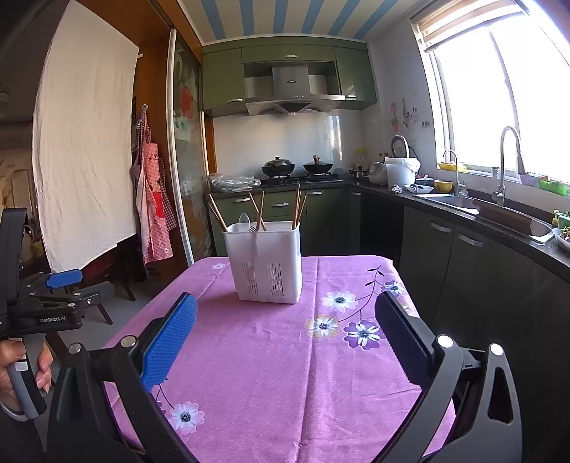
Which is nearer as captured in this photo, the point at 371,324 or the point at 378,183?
the point at 371,324

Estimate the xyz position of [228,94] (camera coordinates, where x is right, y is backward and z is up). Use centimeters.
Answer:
(-51.8, -172.5, 133.5)

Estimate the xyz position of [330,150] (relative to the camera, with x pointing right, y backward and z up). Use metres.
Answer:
(0.535, -2.325, 0.959)

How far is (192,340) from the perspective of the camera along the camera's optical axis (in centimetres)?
33.6

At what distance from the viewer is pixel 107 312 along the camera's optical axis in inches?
56.58

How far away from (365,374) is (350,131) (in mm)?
2565

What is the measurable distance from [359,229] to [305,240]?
525 millimetres

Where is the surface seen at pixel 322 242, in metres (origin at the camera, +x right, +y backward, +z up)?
(0.378, -2.067, -0.073)

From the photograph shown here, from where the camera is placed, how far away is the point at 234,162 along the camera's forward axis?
7.433 feet

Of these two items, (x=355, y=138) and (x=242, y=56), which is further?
(x=355, y=138)

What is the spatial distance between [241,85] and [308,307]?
6.810ft

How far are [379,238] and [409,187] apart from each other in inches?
16.24

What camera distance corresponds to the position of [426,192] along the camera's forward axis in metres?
1.10

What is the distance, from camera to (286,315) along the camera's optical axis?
40.0cm

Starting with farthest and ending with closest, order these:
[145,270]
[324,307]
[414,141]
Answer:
[145,270] → [414,141] → [324,307]

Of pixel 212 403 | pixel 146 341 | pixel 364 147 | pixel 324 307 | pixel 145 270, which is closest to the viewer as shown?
pixel 146 341

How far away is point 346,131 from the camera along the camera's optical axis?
7.483ft

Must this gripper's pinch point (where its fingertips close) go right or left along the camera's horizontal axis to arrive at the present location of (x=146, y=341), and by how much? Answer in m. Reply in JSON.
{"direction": "left", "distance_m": 0.057}

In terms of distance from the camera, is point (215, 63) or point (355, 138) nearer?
point (215, 63)

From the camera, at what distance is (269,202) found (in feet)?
6.28

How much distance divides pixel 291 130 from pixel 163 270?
1.89 metres

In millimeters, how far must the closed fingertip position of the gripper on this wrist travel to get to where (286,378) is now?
208

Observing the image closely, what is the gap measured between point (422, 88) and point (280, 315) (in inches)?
75.55

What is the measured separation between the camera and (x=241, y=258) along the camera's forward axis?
417mm

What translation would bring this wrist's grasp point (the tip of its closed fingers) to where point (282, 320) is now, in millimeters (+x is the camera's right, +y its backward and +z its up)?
(-2, -256, -122)

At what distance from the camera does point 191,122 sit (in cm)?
157.6

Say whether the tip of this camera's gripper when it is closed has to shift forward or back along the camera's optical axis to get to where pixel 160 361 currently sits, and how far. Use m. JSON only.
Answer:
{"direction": "back", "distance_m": 0.059}
